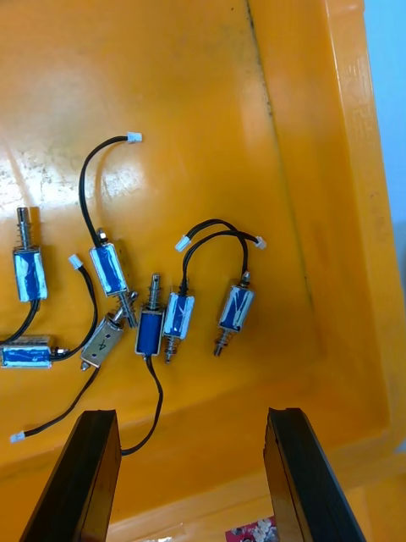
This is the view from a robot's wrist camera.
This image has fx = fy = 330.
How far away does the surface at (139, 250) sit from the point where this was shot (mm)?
~205mm
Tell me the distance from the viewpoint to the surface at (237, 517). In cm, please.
~18.0cm
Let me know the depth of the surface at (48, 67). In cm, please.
~17.8cm
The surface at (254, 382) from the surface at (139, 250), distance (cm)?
~12.4cm
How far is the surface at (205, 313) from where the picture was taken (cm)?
~22.0cm
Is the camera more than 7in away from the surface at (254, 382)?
Yes
